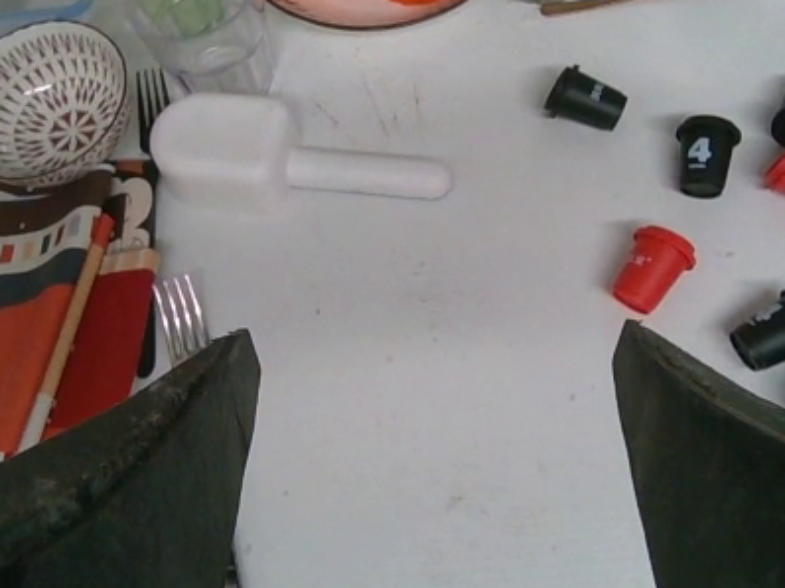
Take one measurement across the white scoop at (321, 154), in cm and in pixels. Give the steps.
Physical span: about 16.8 cm
Endpoints: (150, 146), (424, 159)
Apparent span = sqrt((424 - 150)^2 + (159 - 146)^2) = 274 px
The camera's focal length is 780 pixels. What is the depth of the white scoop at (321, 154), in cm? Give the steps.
Depth = focal length * physical span / apparent span = 780 * 16.8 / 274 = 47.8 cm
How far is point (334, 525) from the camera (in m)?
0.395
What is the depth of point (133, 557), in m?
0.091
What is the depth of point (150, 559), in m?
0.097
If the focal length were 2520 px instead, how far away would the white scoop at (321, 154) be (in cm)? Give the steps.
Depth = focal length * physical span / apparent span = 2520 * 16.8 / 274 = 154.5 cm
